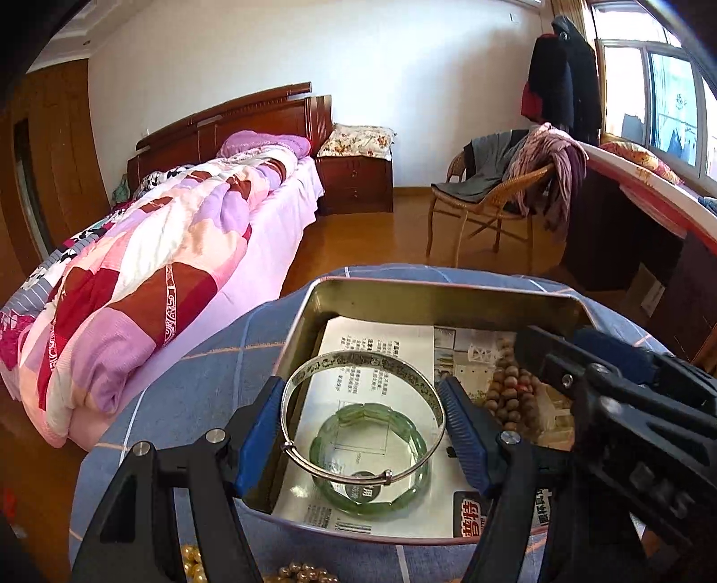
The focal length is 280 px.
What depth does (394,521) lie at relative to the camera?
0.108 meters

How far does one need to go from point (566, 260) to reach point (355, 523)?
5.685 feet

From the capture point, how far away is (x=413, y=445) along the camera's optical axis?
13.2 cm

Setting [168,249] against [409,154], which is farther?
[409,154]

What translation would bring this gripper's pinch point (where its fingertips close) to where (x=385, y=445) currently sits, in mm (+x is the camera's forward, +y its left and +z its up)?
(4, -13, -38)

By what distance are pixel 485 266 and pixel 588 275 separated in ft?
2.014

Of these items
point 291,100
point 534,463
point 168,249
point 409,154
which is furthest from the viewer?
point 409,154

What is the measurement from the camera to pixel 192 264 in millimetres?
481

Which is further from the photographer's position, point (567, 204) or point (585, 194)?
point (585, 194)

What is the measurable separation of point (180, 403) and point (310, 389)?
0.333ft

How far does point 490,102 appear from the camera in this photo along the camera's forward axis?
1.629 m

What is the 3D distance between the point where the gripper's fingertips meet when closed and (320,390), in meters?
0.049

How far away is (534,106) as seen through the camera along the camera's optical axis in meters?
1.304

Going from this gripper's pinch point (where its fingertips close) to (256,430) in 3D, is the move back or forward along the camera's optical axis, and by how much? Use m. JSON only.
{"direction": "back", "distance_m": 0.053}

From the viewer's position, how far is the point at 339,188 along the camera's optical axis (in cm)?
184.8

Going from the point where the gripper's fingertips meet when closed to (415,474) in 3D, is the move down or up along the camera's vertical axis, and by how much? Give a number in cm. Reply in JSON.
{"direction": "down", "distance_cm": 4.9}

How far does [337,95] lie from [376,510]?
7.756 ft

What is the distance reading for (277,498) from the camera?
0.386ft

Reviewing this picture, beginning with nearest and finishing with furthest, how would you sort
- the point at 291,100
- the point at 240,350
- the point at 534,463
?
the point at 534,463 → the point at 240,350 → the point at 291,100

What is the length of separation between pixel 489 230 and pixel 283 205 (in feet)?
4.282

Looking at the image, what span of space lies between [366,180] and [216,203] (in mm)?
1384

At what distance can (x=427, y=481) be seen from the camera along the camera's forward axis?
124 mm

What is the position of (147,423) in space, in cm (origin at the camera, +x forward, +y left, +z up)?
(14.4, 15.7, -8.3)

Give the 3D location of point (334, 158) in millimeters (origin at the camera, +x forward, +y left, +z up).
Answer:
(1700, 187, 1038)

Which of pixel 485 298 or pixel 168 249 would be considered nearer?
pixel 485 298

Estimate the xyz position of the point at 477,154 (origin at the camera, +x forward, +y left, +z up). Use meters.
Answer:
(1.116, -0.568, 0.764)

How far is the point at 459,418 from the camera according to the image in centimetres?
8.9
